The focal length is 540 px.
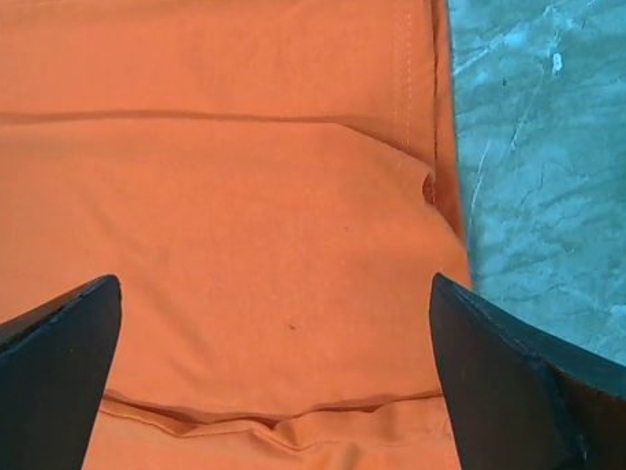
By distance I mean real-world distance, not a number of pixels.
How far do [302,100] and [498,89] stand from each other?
0.284ft

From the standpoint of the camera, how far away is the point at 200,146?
27.0cm

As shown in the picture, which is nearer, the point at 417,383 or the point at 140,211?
the point at 417,383

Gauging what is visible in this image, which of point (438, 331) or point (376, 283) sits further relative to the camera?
point (376, 283)

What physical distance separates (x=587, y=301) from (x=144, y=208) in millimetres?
218

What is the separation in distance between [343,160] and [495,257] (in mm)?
80

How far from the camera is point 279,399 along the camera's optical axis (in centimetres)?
28.0

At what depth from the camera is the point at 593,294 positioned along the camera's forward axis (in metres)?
0.233

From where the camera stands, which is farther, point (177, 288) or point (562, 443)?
point (177, 288)

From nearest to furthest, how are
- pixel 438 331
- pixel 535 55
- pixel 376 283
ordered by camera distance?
pixel 438 331 → pixel 535 55 → pixel 376 283

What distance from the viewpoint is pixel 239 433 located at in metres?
0.285

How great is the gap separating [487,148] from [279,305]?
0.407 feet

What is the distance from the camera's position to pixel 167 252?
0.286 metres

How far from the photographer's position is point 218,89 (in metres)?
0.263

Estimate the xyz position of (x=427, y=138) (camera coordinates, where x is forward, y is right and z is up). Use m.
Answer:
(0.240, 0.050, 0.043)

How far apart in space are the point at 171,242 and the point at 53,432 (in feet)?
0.595

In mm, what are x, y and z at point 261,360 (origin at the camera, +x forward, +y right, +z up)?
(280, -27, -65)

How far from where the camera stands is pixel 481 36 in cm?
22.8

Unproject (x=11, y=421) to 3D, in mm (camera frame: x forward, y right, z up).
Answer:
(91, -53, -33)

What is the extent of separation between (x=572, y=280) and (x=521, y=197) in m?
0.042

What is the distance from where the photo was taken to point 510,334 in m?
0.102

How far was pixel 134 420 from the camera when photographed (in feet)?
0.992

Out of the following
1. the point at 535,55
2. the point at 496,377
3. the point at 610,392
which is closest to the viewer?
the point at 610,392
